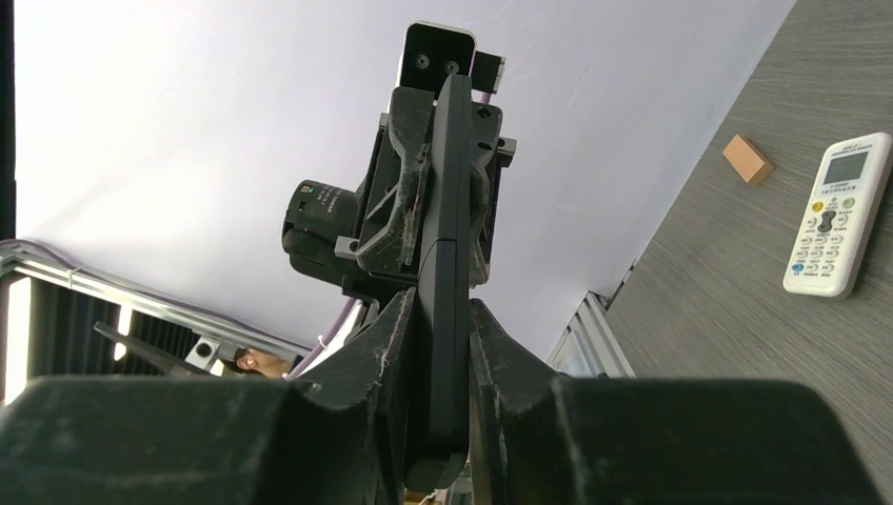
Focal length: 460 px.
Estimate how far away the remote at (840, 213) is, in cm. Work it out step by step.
True span ≈ 13.2 cm
Edges: (814, 295), (865, 136)
Apparent span = sqrt((865 - 814)^2 + (295 - 136)^2) = 167 px
Distance = focal length * true span / apparent span = 460 * 13.2 / 167 = 36.4 cm
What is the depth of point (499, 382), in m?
0.078
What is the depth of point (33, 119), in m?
0.664
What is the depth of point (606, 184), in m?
0.685
